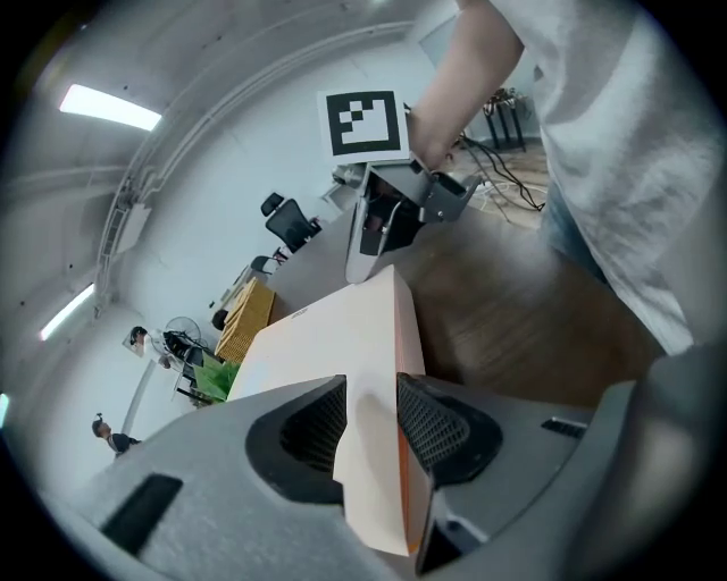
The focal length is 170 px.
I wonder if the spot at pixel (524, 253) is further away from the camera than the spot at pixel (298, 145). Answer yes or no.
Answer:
no
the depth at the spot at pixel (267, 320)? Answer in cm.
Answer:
48.2
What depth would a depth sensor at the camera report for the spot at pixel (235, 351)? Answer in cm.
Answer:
36.4
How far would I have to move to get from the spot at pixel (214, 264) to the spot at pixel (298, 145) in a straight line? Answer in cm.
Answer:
257.7
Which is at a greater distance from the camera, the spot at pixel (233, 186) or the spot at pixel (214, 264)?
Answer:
spot at pixel (214, 264)
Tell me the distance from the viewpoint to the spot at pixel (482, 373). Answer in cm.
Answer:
12.7
